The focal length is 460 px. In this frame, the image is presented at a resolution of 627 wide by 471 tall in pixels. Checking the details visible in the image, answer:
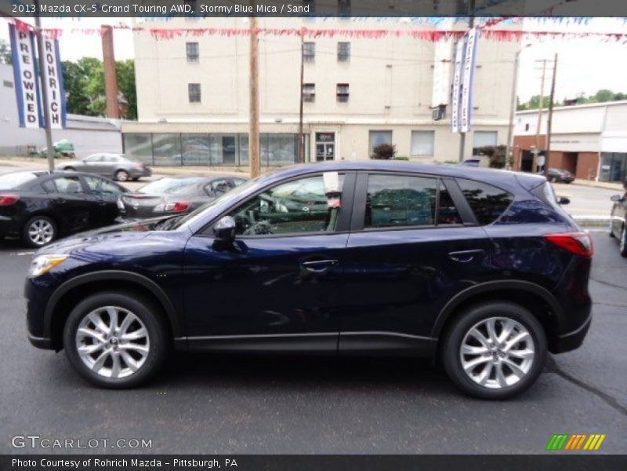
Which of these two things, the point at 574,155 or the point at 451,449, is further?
the point at 574,155

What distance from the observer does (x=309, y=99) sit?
35469 millimetres

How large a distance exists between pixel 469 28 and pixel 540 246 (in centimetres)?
959

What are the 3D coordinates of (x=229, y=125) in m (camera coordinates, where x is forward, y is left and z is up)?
(34.75, 6.41, 8.32)

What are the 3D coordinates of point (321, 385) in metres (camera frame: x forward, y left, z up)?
(3.46, -0.06, -1.14)

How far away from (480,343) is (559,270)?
75 cm

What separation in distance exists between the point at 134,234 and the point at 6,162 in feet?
113

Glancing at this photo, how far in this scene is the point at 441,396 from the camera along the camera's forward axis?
3326mm

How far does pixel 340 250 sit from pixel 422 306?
70cm

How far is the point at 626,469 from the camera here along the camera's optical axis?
8.41 feet

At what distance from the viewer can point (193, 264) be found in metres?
3.21

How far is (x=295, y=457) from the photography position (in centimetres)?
264

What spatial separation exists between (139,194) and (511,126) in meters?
31.9

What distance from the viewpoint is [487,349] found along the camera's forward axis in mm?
3242

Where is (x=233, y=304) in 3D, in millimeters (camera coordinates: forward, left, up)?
(3229, 568, -485)

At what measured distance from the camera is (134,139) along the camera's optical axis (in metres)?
34.6

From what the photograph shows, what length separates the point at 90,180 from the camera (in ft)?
30.2

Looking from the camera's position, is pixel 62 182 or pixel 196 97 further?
pixel 196 97

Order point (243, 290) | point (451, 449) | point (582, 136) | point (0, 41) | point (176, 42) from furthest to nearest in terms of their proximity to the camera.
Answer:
point (0, 41), point (582, 136), point (176, 42), point (243, 290), point (451, 449)

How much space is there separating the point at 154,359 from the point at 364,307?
1.55 m

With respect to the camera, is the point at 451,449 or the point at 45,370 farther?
the point at 45,370

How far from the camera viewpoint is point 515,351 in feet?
10.6

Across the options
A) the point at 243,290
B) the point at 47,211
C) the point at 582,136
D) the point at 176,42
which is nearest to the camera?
the point at 243,290
